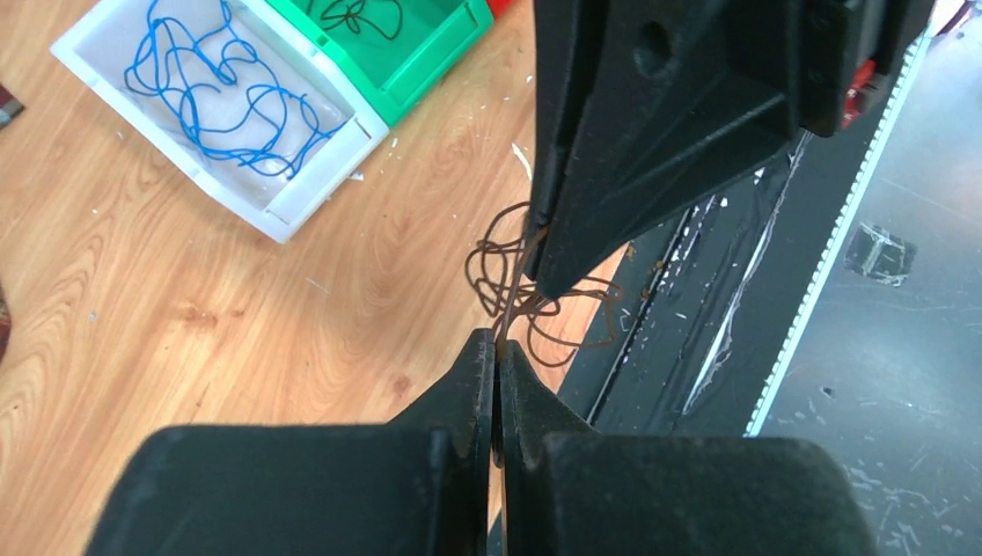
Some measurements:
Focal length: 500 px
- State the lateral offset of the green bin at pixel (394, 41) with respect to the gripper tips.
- left: 9.3 cm
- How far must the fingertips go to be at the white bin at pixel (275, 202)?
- 27.5 cm
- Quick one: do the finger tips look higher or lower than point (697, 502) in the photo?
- higher
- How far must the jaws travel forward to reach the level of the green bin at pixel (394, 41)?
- 33.5 cm
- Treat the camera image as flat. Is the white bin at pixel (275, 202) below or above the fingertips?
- above
